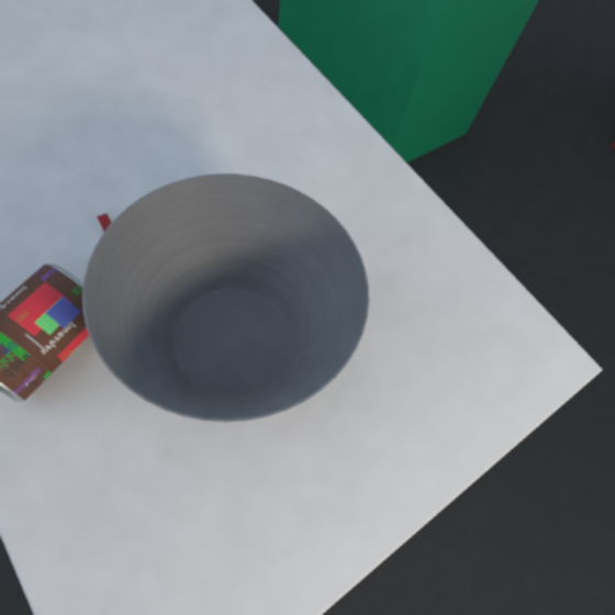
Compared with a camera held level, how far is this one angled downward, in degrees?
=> 62°
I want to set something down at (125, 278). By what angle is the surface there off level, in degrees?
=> 67°
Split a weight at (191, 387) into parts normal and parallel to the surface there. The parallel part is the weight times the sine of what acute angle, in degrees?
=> 60°
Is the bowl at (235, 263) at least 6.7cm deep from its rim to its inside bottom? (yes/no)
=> Yes
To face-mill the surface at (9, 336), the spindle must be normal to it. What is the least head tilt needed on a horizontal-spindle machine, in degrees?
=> 75°
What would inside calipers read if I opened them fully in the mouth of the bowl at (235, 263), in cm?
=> 22.7cm
